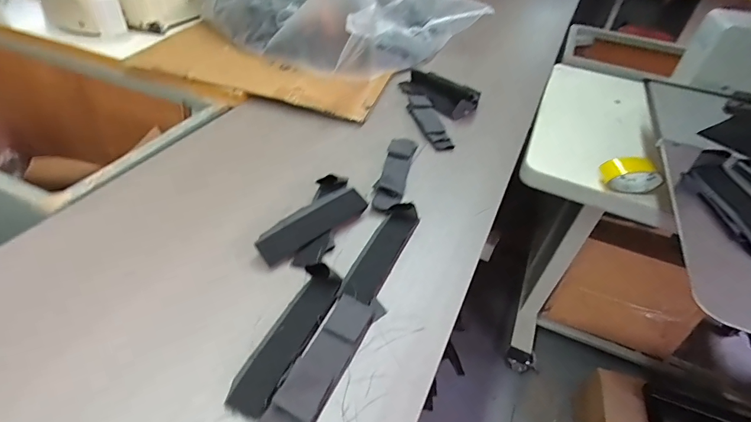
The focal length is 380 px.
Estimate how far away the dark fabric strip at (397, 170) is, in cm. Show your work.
Endpoints: (403, 138), (382, 211)
Physical size ≈ 13.7 cm
Apparent size = √((403 − 382)² + (211 − 138)²) = 76 px
Depth = focal length × physical size ÷ apparent size = 380 × 13.7 ÷ 76 = 68.5 cm
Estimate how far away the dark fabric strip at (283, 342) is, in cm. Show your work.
Endpoints: (329, 268), (236, 412)
Physical size ≈ 20.0 cm
Apparent size = √((329 − 236)² + (412 − 268)²) = 171 px
Depth = focal length × physical size ÷ apparent size = 380 × 20.0 ÷ 171 = 44.4 cm
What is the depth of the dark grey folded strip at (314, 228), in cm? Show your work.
Endpoints: (259, 255), (360, 194)
Physical size ≈ 17.6 cm
Apparent size = √((360 − 259)² + (255 − 194)²) = 118 px
Depth = focal length × physical size ÷ apparent size = 380 × 17.6 ÷ 118 = 56.7 cm
